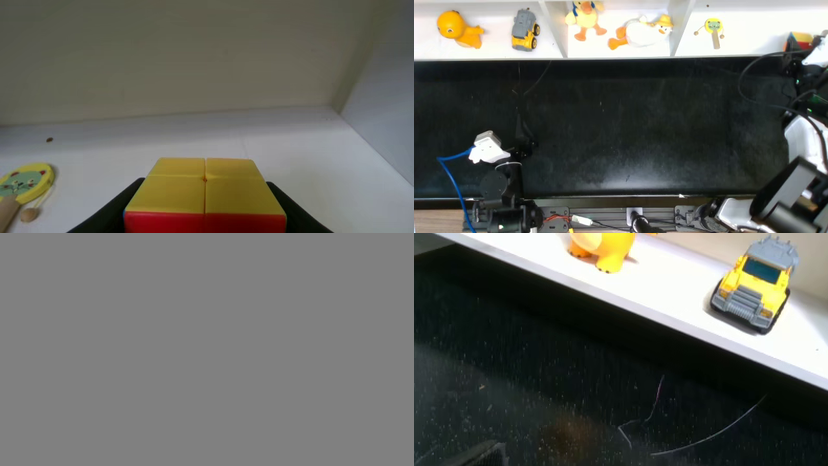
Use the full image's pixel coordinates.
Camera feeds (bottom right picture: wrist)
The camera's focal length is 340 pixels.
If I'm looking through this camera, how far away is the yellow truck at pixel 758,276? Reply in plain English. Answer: The yellow truck at pixel 758,276 lies at roughly 29.1 cm from the camera.
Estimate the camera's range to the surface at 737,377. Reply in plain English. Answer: The camera sees the surface at 737,377 at a depth of 40.4 cm.
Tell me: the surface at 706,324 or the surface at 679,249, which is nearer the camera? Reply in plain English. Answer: Weighing the surface at 706,324 against the surface at 679,249 for camera distance, the nearer is the surface at 706,324.
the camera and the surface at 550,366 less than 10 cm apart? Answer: nope
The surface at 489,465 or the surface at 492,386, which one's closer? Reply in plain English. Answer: Depth-wise, of the surface at 492,386 and the surface at 489,465, the nearer is the surface at 489,465.
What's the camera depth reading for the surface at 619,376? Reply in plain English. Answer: In this image, the depth of the surface at 619,376 is roughly 36.3 cm.
